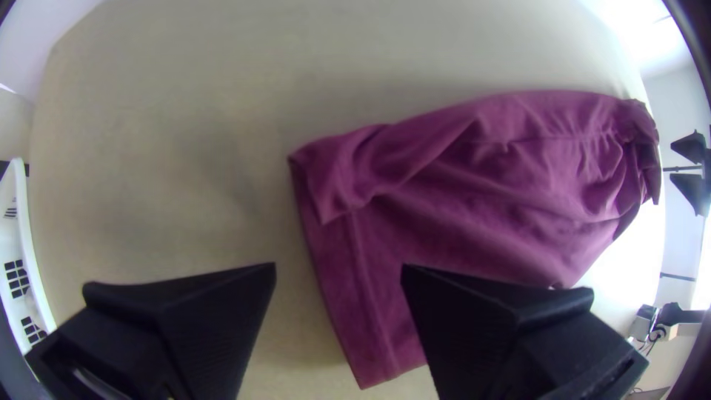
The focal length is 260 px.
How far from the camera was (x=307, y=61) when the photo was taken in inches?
5.41

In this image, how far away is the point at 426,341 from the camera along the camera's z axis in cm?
8.3

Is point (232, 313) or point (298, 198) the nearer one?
point (232, 313)

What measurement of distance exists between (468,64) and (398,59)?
5.6cm

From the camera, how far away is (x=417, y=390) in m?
0.146

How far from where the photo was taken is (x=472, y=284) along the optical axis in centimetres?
6.5

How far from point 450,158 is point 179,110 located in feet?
0.559

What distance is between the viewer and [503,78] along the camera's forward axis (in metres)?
0.149

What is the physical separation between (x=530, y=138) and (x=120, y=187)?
0.962 ft

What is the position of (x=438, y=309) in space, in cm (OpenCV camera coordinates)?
(3.4, 3.5, 7.6)

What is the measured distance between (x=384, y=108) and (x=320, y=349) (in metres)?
0.151

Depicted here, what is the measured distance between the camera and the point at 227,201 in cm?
13.5

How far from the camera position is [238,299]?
73 mm

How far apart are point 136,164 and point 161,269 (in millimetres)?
71

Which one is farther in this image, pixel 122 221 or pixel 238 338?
pixel 122 221

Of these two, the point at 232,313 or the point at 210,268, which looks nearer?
the point at 232,313

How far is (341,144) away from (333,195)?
28 millimetres

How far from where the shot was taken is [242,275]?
7.7 cm

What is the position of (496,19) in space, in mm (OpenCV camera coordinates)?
(143, -167, 150)

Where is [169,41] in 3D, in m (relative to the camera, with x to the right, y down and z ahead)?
(-0.124, -0.120, 0.128)

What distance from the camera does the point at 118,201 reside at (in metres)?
0.128
